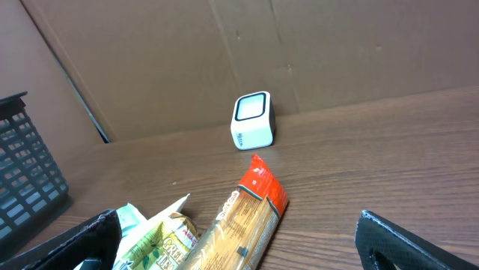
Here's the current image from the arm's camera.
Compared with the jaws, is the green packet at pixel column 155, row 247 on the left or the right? Left, I think.
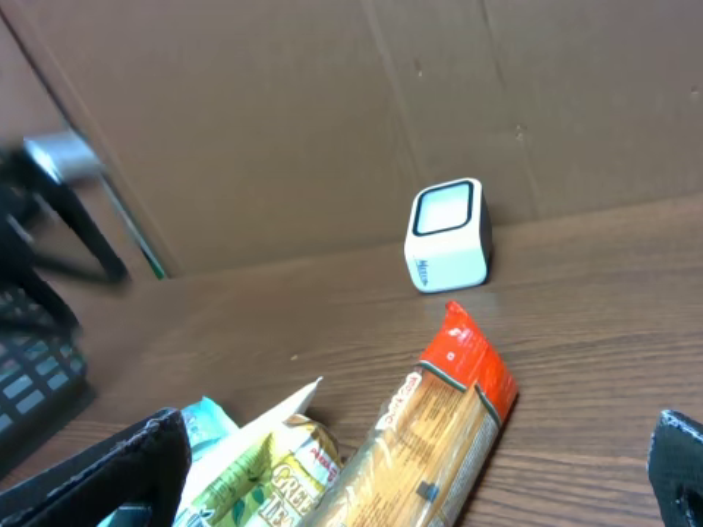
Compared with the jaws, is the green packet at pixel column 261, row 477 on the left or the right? Left, I think.
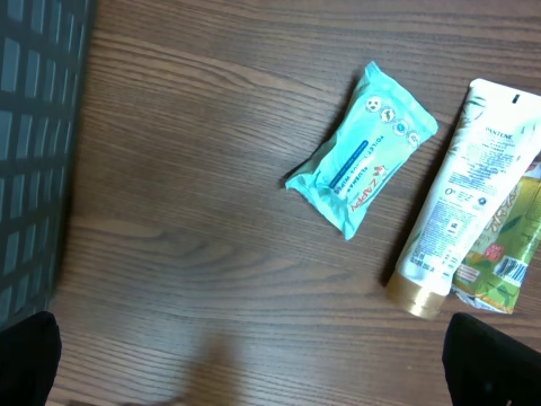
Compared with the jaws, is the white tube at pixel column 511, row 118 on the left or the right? Right, I think.
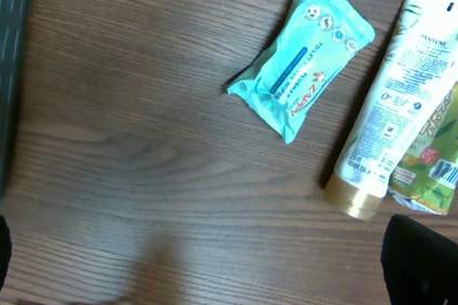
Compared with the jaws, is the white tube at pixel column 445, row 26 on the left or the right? Right, I think.
